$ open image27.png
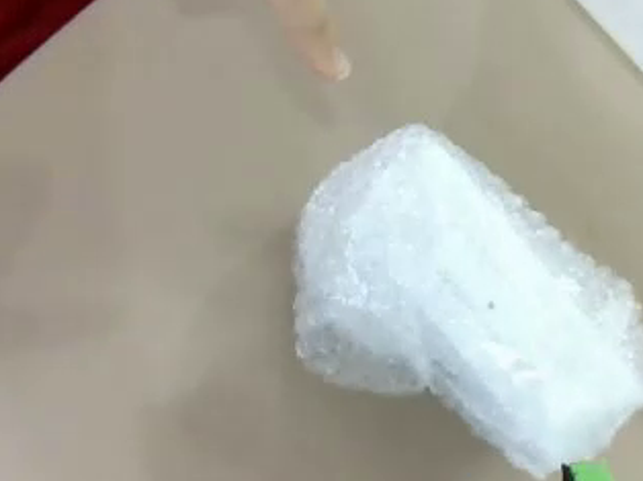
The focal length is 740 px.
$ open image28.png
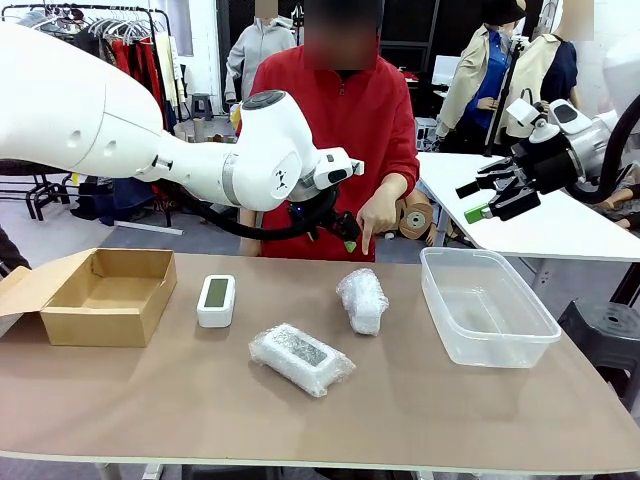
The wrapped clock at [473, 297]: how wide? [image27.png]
0.086 m
